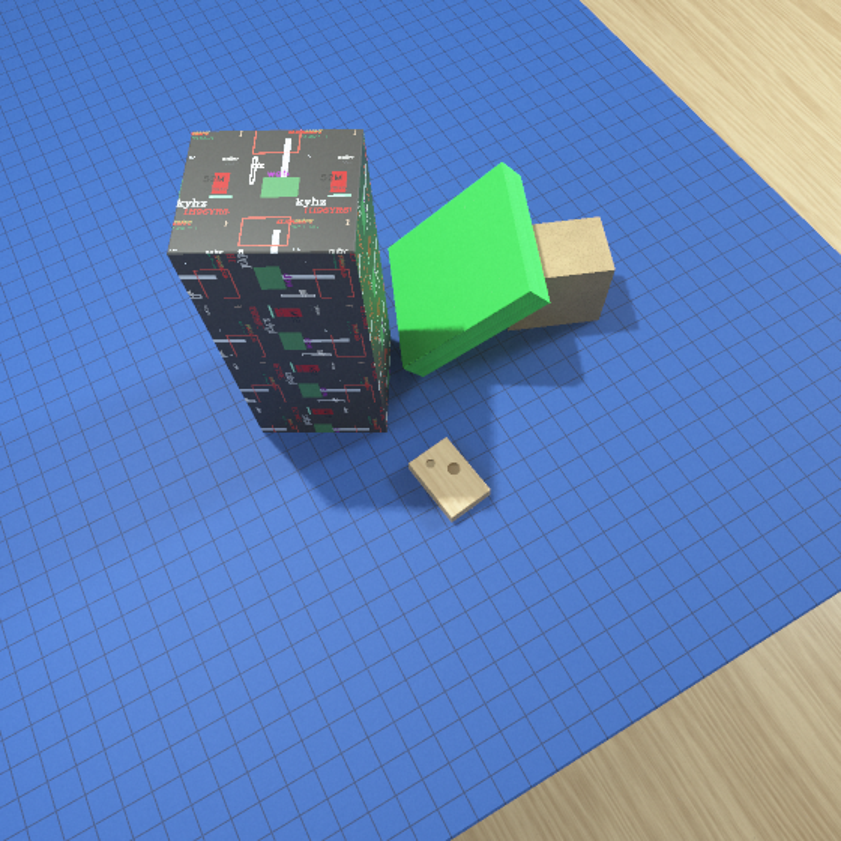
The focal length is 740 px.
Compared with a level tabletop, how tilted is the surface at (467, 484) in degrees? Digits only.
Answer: 0
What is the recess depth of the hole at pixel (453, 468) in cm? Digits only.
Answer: 0.6
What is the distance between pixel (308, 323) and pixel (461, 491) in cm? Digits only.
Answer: 20.7
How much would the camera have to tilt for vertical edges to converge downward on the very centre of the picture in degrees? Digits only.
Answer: 26
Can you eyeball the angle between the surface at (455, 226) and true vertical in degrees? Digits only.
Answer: 48
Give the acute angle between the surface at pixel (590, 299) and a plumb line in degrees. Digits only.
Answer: 0
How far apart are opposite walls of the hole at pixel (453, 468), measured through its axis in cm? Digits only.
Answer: 1.2
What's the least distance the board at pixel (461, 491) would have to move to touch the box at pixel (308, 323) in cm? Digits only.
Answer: 4.0
